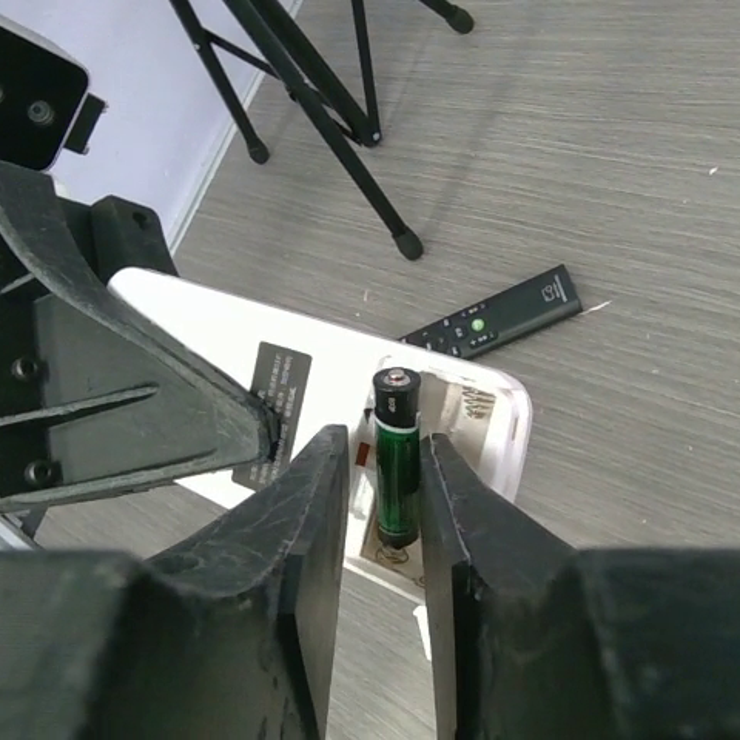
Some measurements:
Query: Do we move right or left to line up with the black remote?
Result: right
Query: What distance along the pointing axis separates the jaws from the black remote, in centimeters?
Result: 25.3 cm
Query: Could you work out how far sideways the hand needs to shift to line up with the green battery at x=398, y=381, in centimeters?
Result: right by 0.4 cm
